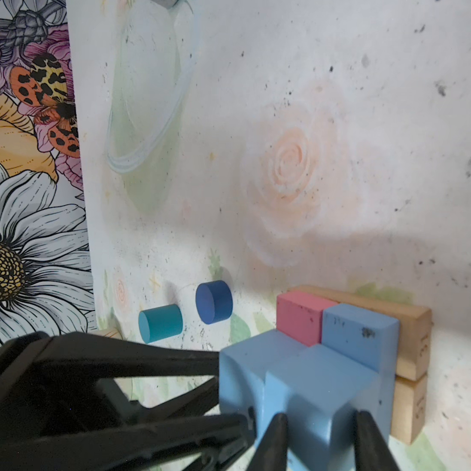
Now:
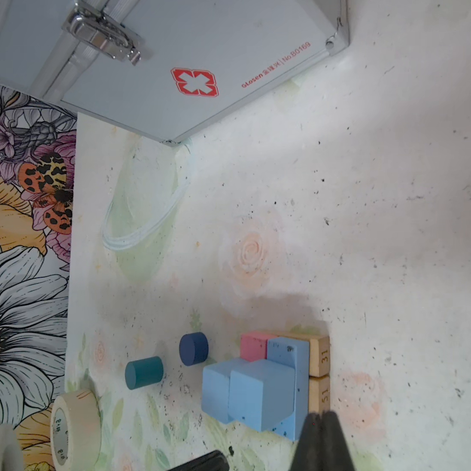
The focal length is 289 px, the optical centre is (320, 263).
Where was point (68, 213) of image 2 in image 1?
[74, 131]
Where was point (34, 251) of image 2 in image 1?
[44, 177]
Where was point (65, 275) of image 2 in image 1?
[82, 204]
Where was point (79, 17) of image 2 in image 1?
out of view
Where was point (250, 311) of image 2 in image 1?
[289, 256]
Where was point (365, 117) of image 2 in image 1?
out of view
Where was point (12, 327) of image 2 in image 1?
[35, 260]
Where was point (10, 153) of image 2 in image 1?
out of view
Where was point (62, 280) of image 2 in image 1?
[79, 210]
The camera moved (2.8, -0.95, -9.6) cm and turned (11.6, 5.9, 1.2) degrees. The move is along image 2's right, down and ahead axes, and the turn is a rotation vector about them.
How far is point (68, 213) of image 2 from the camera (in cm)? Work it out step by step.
Match in image 1: (74, 131)
Lens distortion: small, but non-square pixels can throw off triangulation
Estimated depth ≈ 60.4 cm
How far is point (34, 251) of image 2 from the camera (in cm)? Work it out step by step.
Match in image 1: (44, 177)
Lens distortion: small
Without the rotation = (44, 177) rotated by (-11.6, -5.9, -1.2) degrees = (-8, 238)
Disparity in x = -8 - 34 = -42 px
Pixels from centre = -8 - 320 = -328 px
Depth = (focal length · move right - pixels from centre · move ahead) / disparity = (289 · 2.8 - (-328) · (-9.6)) / (-42) = (809.2 - 3148.8) / (-42) = -2339.6 / (-42) = 55.7 cm
